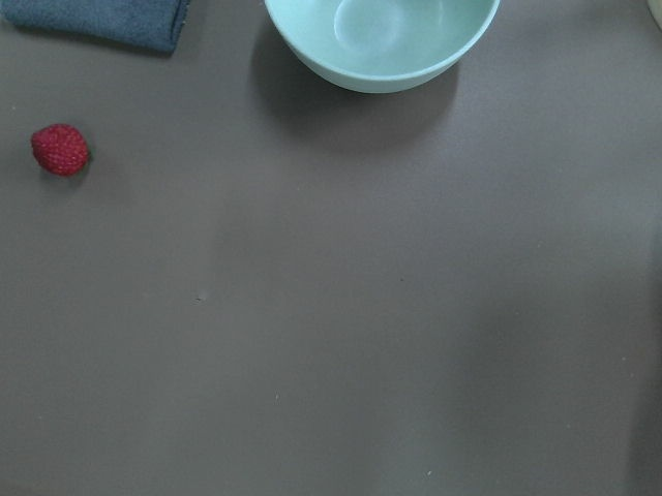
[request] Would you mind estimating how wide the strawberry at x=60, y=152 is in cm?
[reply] 3.0
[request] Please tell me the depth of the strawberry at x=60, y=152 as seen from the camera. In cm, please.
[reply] 28.8
